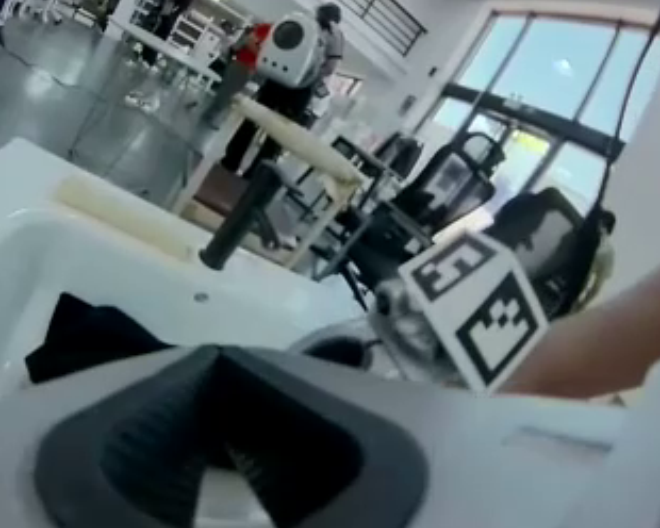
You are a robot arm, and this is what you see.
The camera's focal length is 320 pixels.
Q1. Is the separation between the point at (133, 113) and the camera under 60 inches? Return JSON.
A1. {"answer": false}

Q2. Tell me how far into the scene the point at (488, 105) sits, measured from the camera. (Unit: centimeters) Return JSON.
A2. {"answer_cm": 482.7}

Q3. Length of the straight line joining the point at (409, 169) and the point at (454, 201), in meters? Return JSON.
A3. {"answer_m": 3.759}

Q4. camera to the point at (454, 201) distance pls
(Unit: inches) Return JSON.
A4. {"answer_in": 65.0}

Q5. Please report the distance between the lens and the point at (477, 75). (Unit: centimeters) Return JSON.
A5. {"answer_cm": 505.1}

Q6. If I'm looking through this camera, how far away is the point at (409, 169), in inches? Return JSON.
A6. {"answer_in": 203.3}

